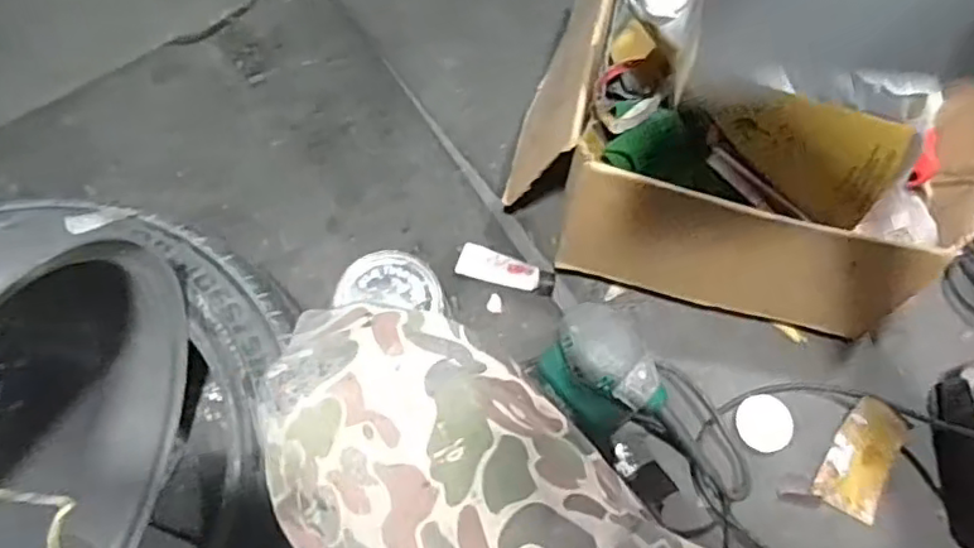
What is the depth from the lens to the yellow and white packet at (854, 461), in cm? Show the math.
Edges: (889, 406), (838, 511)
Real size parallel to the image plane ≈ 12.2 cm
Apparent size = √((889 − 838)² + (511 − 406)²) = 117 px
Focal length ≈ 720 px
Distance = focal length × real size ÷ apparent size = 720 × 12.2 ÷ 117 = 75.1 cm
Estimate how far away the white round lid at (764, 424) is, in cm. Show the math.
Edges: (733, 424), (794, 424)
Real size parallel to the image plane ≈ 6.4 cm
Apparent size = 794 − 733 = 61 px
Distance = focal length × real size ÷ apparent size = 720 × 6.4 ÷ 61 = 75.5 cm
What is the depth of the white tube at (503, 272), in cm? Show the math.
Edges: (458, 255), (554, 285)
Real size parallel to the image plane ≈ 11.1 cm
Apparent size = √((554 − 458)² + (285 − 255)²) = 101 px
Distance = focal length × real size ÷ apparent size = 720 × 11.1 ÷ 101 = 79.1 cm
